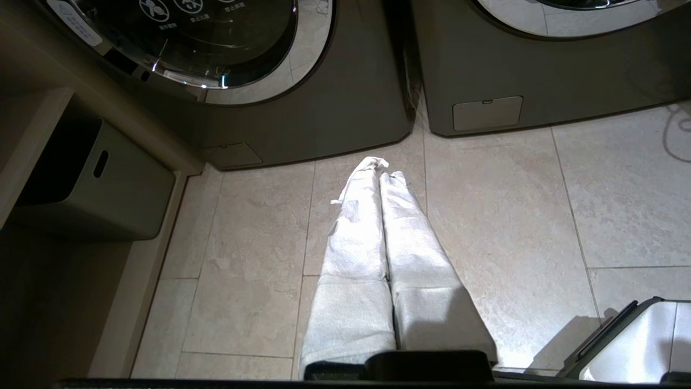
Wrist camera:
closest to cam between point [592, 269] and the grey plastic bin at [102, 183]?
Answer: point [592, 269]
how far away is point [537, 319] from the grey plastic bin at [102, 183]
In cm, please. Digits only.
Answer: 113.2
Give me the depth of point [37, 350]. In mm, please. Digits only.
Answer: 1061
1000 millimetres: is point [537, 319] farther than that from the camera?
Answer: No
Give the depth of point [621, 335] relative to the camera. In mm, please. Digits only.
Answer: 484
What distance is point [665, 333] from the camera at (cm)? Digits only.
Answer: 47.8
